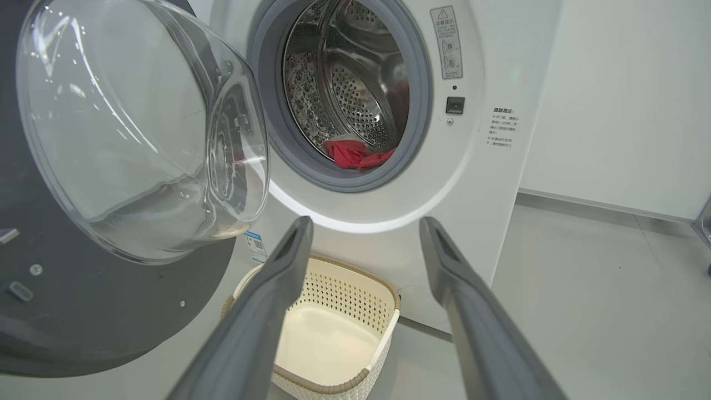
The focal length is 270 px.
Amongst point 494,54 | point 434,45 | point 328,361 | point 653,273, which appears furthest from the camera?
point 653,273

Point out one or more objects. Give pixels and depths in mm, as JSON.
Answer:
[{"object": "basket", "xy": [388, 289], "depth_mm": 466}]

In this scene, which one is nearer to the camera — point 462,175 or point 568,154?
point 462,175

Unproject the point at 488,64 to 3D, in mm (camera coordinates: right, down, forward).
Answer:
(137, -137, 277)

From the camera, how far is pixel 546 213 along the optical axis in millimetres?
860

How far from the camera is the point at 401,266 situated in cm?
46.8

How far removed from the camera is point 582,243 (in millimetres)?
733

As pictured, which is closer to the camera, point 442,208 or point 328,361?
point 442,208

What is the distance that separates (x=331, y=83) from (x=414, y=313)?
592 mm

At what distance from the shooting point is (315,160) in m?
0.516

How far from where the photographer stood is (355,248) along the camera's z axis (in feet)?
1.626

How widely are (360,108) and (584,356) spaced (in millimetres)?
714

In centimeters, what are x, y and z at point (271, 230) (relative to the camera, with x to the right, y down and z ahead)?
(-17.9, 7.0, 58.5)

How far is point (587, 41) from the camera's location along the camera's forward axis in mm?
617

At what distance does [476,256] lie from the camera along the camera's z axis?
0.393 metres

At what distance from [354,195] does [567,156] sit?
26.80 inches

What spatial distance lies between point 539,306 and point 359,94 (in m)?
0.651

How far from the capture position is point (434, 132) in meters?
0.353
